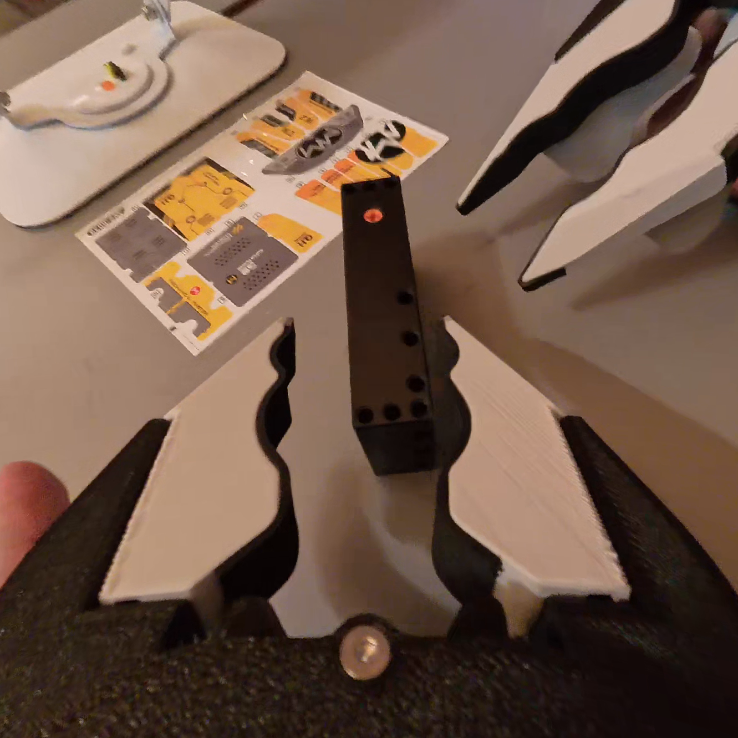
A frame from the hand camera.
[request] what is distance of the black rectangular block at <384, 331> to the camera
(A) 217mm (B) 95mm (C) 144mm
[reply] (C) 144mm
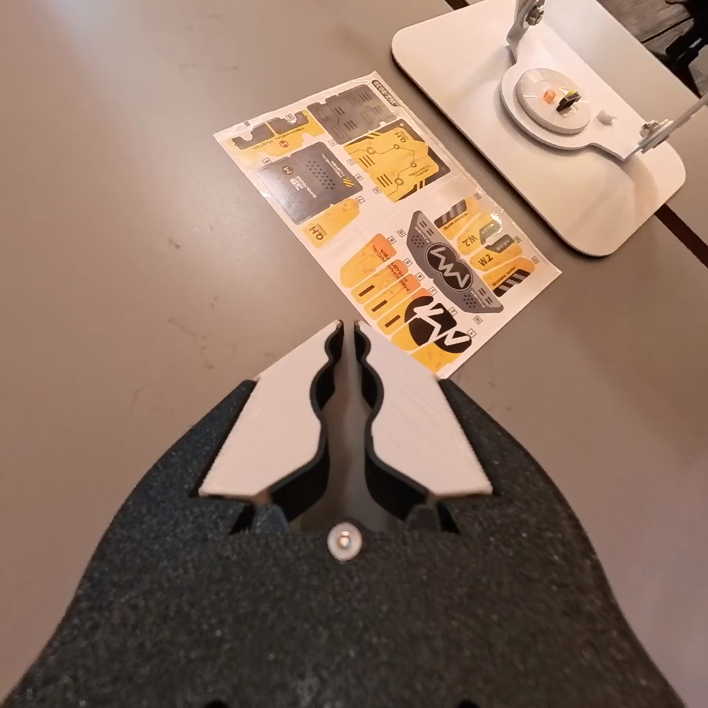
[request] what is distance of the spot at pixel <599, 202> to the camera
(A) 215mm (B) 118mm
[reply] (A) 215mm
